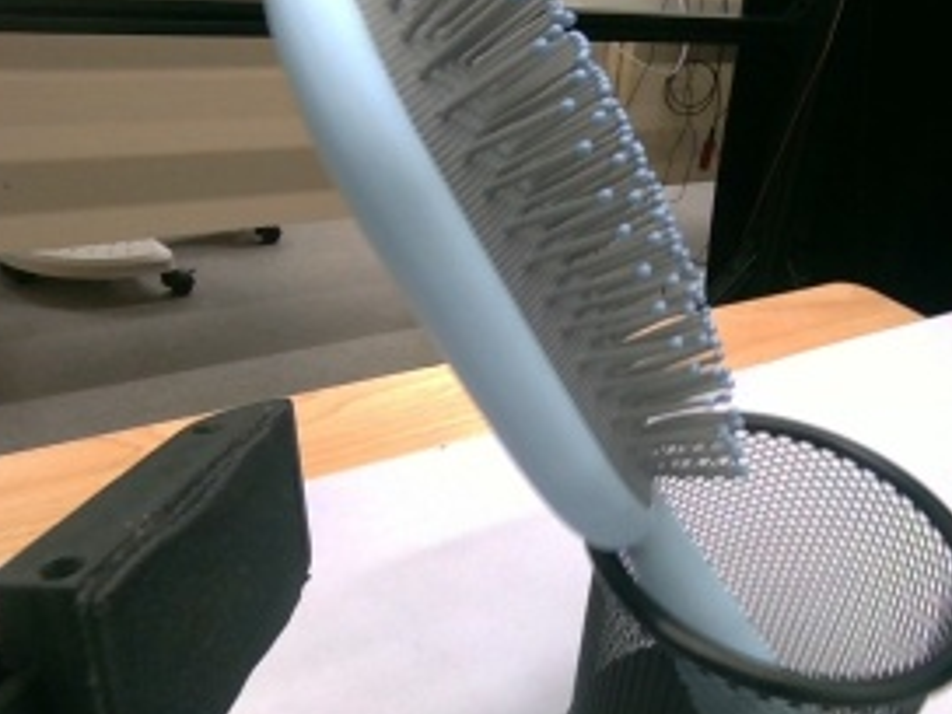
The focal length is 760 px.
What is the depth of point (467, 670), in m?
0.24
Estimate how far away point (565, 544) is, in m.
0.29
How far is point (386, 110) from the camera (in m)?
0.09
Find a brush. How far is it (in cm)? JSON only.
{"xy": [481, 152], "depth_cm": 10.4}
